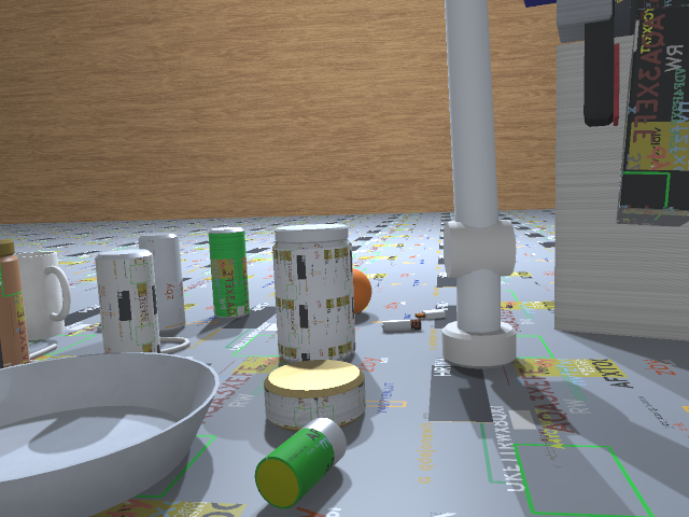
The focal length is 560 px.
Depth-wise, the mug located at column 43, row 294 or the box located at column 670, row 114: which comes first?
The box is closest.

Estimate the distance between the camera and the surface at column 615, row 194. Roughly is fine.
65 centimeters, roughly.

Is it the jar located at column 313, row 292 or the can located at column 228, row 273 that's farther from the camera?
The can is further.

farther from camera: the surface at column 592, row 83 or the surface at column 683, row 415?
My answer is the surface at column 683, row 415.

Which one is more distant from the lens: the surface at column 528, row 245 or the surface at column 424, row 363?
Probably the surface at column 528, row 245.

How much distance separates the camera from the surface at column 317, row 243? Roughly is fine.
Approximately 60 centimeters.

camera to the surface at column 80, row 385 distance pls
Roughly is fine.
Estimated at 52 centimeters.

